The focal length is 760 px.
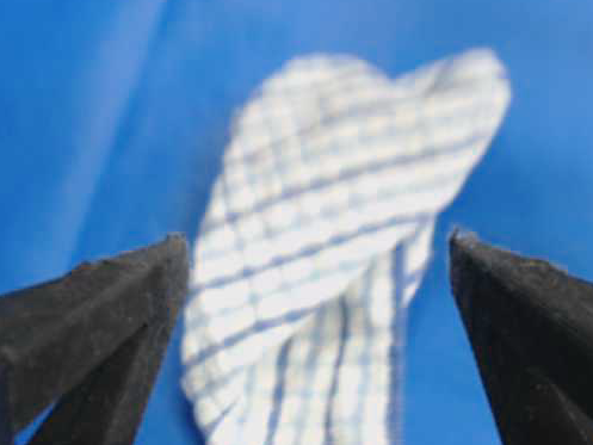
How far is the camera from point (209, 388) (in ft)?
0.97

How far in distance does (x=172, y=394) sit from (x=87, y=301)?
0.20 m

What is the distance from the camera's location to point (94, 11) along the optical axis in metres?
0.43

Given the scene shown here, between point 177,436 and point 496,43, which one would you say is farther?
point 496,43

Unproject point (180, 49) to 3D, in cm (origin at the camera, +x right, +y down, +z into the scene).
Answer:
(-6.3, -9.4, 41.5)

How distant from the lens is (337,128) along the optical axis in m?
0.35

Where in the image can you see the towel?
(332,267)

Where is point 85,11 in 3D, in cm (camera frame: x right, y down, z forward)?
(-12.0, -12.0, 43.4)

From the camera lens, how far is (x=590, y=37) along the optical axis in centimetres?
41.1

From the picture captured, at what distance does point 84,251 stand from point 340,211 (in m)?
0.12

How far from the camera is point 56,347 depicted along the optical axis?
103 millimetres

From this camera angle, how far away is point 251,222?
33.2cm

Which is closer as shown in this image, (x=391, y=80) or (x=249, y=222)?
(x=249, y=222)

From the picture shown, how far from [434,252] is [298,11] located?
16.8 centimetres

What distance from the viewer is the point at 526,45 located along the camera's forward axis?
0.41 metres

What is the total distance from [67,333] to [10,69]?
1.120 ft

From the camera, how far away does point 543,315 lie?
0.361 ft
